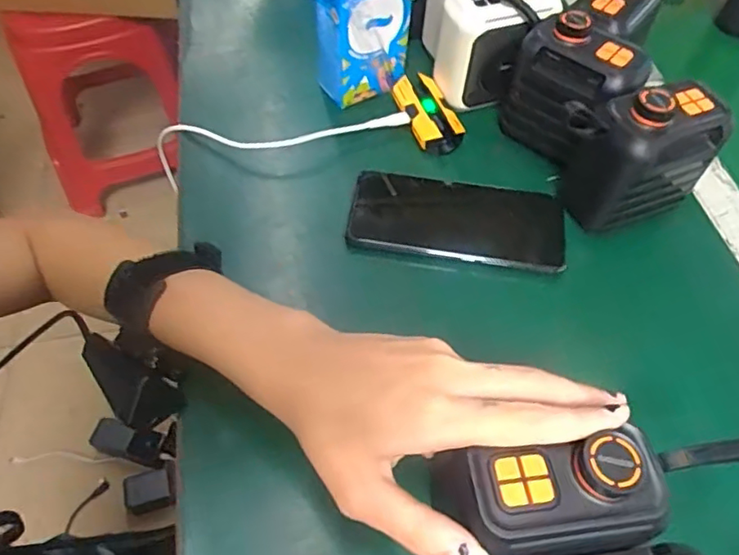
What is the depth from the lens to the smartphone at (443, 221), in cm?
41.8
